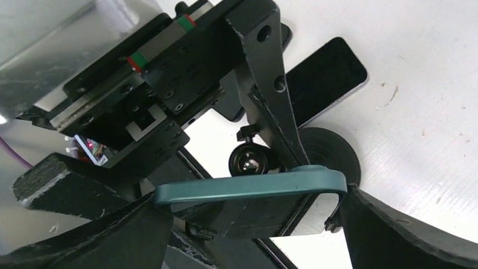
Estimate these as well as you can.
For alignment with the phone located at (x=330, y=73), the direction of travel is right.
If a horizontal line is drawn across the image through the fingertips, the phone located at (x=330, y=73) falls above it.
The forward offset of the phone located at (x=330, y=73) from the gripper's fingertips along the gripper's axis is 23.1 cm.
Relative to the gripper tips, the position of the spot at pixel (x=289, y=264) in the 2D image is lower.
